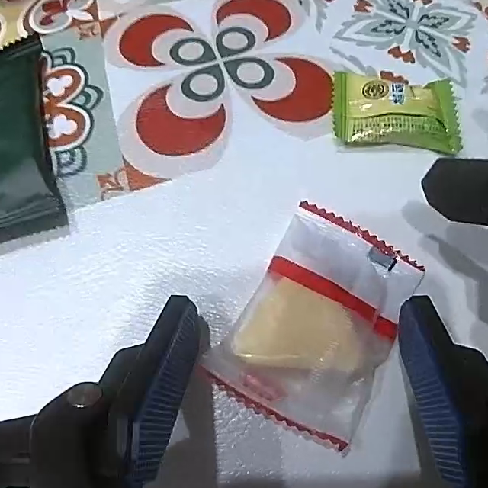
To line the light green candy packet at (397, 116) up horizontally with the yellow snack at (317, 341) in the image, which way should it not slide, right or left?
Answer: Right.
If you cut the photo vertically between the yellow snack at (317, 341) and the light green candy packet at (397, 116), would the light green candy packet at (397, 116) be on the left-hand piece?
Answer: No.
